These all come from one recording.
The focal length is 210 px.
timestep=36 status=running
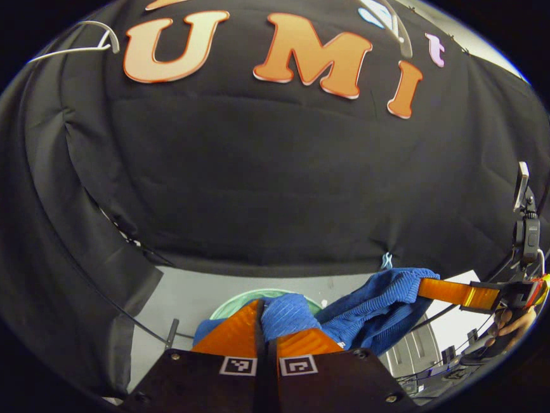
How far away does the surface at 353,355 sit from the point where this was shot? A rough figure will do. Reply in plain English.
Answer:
Roughly 6 cm from the viewpoint.
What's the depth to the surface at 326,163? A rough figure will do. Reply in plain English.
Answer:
Roughly 72 cm from the viewpoint.
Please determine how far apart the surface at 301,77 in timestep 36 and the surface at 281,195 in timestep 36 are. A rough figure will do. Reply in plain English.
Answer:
Roughly 49 cm.
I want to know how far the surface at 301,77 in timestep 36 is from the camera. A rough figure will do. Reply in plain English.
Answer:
51 cm from the camera.
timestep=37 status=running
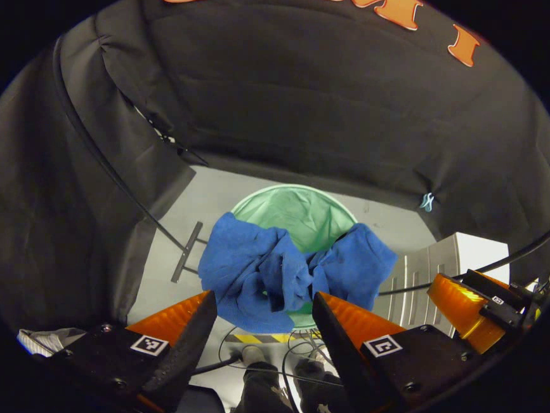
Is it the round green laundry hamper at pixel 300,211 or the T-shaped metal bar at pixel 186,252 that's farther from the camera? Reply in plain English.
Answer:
That's the T-shaped metal bar.
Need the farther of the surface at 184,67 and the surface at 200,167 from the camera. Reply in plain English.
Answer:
I think the surface at 200,167.
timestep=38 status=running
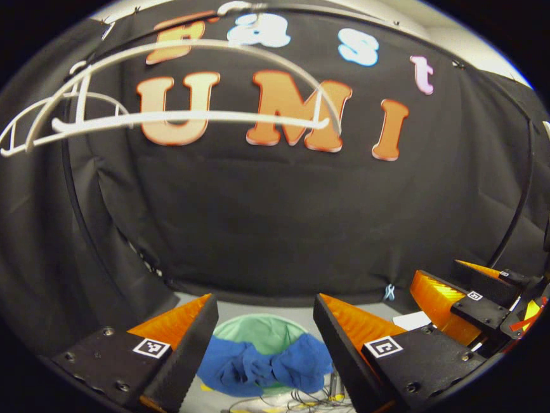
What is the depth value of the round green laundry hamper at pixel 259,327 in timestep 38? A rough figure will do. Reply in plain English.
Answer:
Roughly 56 cm from the viewpoint.
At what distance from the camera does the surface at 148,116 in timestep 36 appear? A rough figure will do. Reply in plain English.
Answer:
50 cm from the camera.
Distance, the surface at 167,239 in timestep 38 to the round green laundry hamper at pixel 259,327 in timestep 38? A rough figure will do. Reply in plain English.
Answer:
52 cm
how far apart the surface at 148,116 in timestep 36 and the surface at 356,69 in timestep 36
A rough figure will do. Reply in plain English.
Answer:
It's about 72 cm.
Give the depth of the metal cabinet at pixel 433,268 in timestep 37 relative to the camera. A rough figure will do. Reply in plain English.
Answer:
I'd estimate 43 cm.
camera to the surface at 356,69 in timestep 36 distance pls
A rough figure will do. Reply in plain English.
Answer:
I'd estimate 50 cm.
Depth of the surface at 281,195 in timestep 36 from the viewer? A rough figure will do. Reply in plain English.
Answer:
I'd say 77 cm.
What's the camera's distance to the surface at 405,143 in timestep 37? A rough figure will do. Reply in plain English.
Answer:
65 cm from the camera.
